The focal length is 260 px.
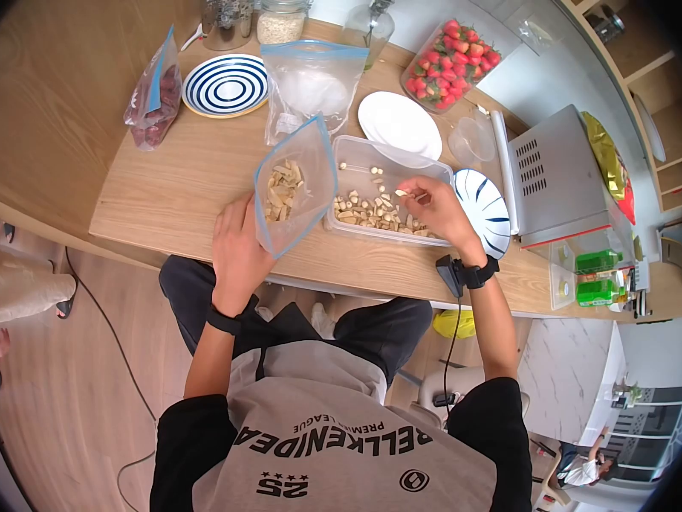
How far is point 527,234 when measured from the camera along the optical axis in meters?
0.515

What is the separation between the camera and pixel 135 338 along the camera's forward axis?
0.917 meters

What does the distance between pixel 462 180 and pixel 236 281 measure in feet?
1.588

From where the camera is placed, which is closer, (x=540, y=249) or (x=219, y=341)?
(x=219, y=341)

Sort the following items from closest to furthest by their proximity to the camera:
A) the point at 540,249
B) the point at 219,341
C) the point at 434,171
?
the point at 219,341
the point at 434,171
the point at 540,249

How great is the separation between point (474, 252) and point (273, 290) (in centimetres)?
99.8

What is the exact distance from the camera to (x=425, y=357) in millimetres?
1429

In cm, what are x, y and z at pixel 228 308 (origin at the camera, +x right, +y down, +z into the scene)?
(-15.3, 7.3, 33.2)

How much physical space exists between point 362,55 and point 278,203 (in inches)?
10.19

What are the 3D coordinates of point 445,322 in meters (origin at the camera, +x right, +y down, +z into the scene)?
(0.608, 0.380, 1.395)

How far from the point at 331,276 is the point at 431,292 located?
186 millimetres

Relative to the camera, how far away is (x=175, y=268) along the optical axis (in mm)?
582

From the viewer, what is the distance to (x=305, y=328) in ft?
2.128

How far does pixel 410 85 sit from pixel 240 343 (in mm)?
708

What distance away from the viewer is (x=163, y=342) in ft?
3.191

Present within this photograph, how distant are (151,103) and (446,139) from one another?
1.930 ft

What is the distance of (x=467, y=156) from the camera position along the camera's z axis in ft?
1.802

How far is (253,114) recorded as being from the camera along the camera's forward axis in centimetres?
40.4

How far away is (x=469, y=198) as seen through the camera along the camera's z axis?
1.698 feet

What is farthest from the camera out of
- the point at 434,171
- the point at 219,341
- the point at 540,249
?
the point at 540,249

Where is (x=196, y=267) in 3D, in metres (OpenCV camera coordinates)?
(-0.356, 0.028, 0.576)

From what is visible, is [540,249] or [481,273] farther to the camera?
[540,249]

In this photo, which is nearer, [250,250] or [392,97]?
[250,250]
